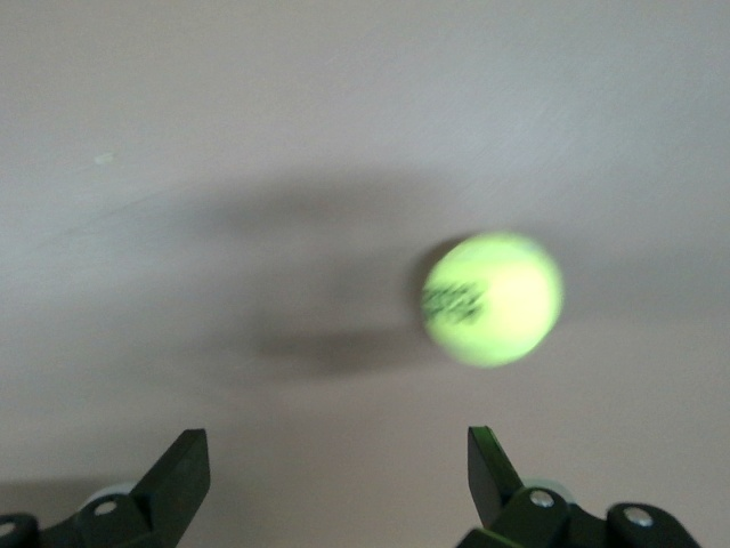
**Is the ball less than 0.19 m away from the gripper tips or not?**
Yes.

